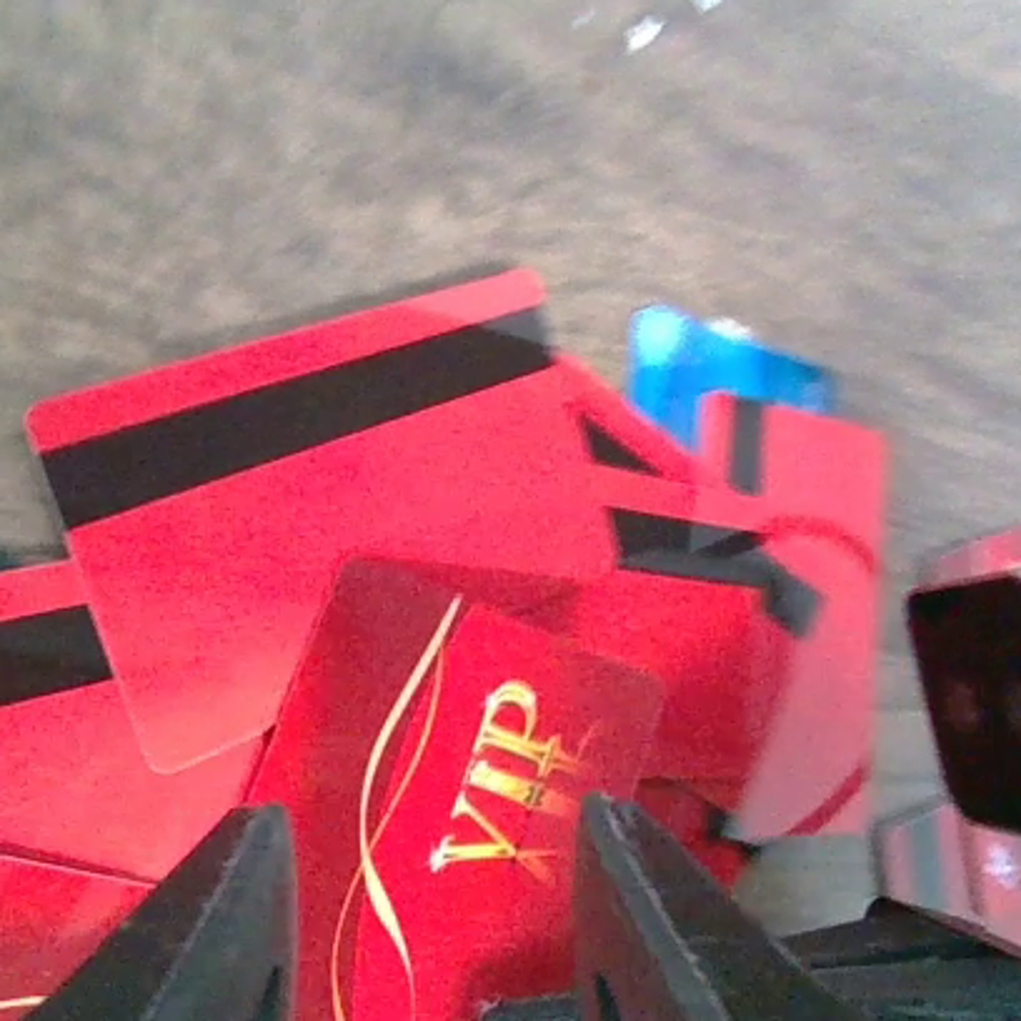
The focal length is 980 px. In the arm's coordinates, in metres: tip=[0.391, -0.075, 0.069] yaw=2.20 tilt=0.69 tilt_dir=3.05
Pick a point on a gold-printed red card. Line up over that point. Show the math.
Gold-printed red card: pixel (446, 734)
Where the gripper would land: (269, 769)
Error right in the image ≈ 0.025 m
Error up in the image ≈ 0.004 m
Image right, in the arm's axes = (cos(yaw), sin(yaw)) = (cos(2.20), sin(2.20)) = (-0.589, 0.808)
Image up, in the arm's axes = (-sin(yaw), cos(yaw)) = (-0.808, -0.589)
Move = error right · image right + error up · image up = 0.025 · (-0.589, 0.808) + 0.004 · (-0.808, -0.589) = (-0.018, 0.018) m
Target = tip + move = (0.391, -0.075) + (-0.018, 0.018) = (0.373, -0.057) m
Length of the move = √((-0.018)² + 0.018²) = 0.025 m
Lined up already (within 0.02 m)? 0.025 ≥ 0.02, so no
